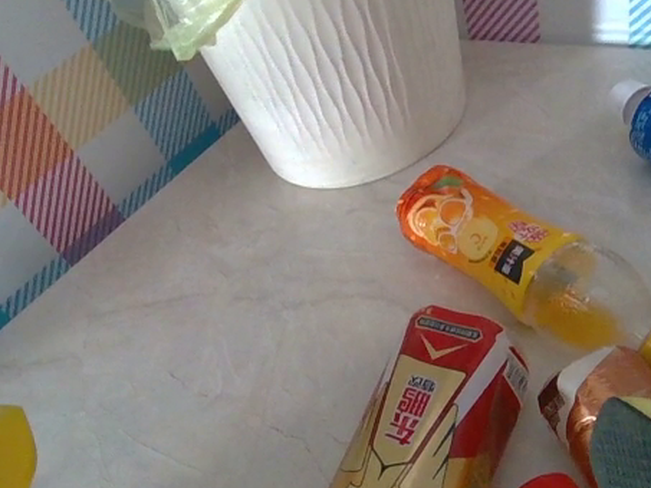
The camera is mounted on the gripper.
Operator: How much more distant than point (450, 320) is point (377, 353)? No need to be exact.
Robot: About 3 inches.
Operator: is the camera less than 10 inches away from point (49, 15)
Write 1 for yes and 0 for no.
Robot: 0
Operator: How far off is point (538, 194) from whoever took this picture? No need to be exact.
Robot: About 18 inches.
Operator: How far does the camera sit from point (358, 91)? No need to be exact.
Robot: About 18 inches.
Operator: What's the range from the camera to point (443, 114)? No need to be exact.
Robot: About 20 inches.
